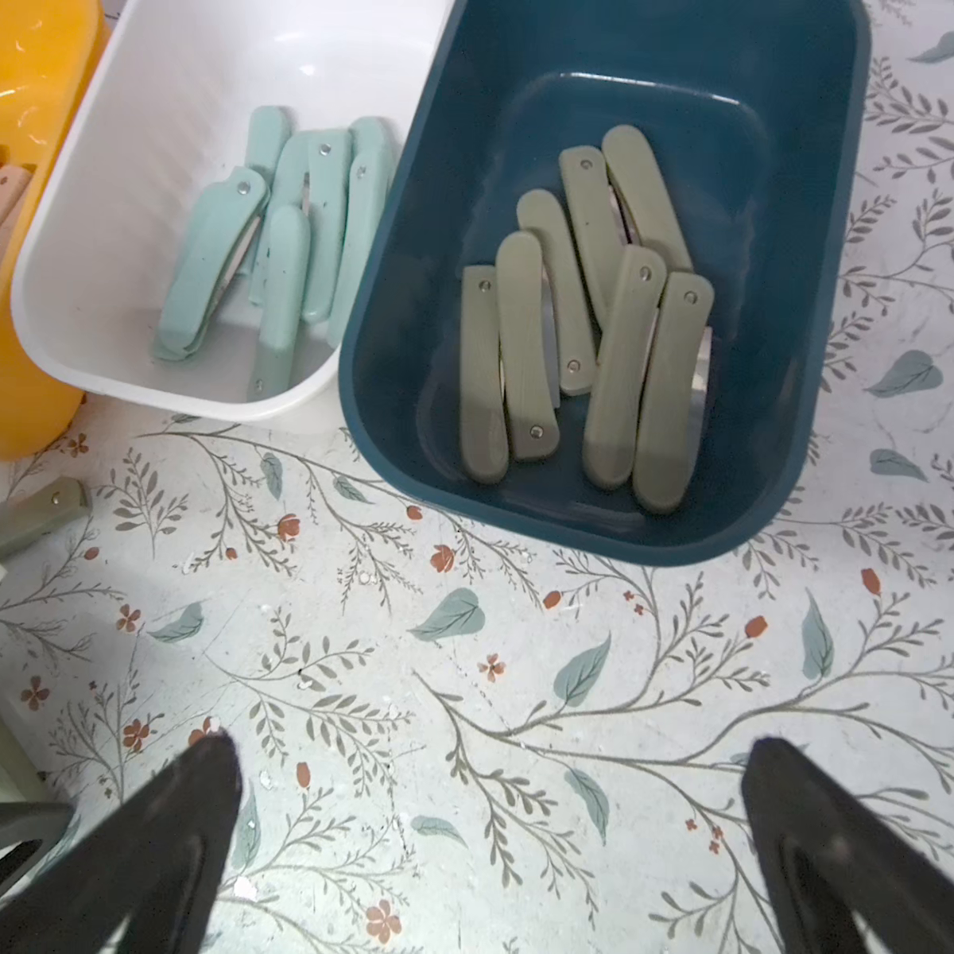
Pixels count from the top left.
Aiming the tool tip at the blue storage box at (734, 77) without moving forward requires 5 in right and 5 in up.
The along-axis distance from the fingertips to the blue storage box at (734, 77) works out to 10 in.
